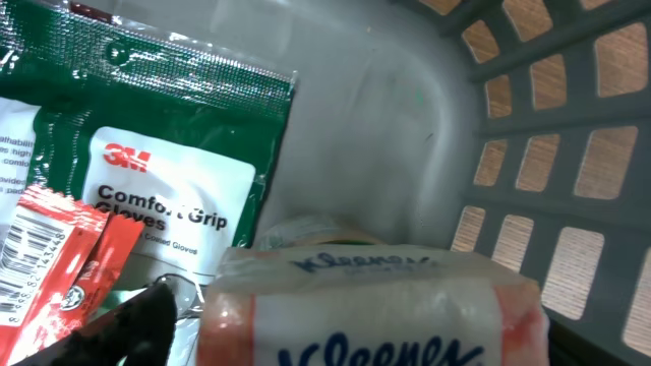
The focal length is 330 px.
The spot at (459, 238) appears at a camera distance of 0.144 m.
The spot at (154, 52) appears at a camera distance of 0.128 m.
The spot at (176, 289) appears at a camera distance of 0.128 m.
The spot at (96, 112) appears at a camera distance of 0.121 m.
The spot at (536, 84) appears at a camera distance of 0.122 m.
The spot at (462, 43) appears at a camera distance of 0.144 m.
